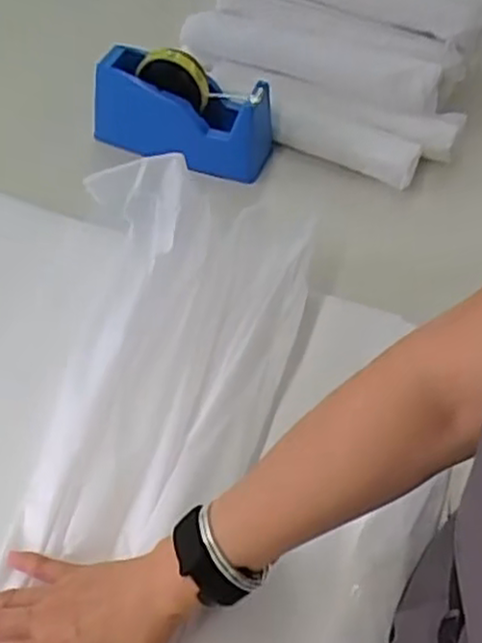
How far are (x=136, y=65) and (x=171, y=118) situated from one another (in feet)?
0.21

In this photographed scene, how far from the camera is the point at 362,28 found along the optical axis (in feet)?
2.46

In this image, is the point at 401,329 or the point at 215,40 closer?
the point at 401,329

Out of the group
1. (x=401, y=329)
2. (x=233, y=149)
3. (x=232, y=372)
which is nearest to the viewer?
(x=232, y=372)

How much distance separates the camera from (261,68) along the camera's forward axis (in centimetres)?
77.4

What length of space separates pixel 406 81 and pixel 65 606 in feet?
2.00

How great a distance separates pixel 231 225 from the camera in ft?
2.10

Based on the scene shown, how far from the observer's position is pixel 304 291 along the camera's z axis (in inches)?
25.81

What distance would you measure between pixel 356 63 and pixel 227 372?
0.38m

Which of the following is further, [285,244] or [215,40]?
[215,40]

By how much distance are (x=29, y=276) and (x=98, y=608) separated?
36.4 centimetres

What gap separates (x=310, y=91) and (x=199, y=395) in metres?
0.38

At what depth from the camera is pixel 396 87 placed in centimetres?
76.2

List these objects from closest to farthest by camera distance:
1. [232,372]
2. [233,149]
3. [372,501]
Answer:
[372,501], [232,372], [233,149]

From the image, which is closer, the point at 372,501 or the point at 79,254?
the point at 372,501

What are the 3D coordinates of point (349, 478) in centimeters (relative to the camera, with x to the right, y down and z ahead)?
(5.9, 8.6, 39.3)

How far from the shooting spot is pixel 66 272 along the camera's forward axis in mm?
688

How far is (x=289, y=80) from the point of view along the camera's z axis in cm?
76.8

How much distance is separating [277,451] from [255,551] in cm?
5.9

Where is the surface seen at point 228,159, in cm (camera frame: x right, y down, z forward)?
(-1.4, -17.0, 75.1)

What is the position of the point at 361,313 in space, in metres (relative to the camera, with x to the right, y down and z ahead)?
(0.110, -0.007, 0.663)

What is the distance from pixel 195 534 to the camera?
433 millimetres

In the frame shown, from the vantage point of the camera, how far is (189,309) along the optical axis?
0.63m
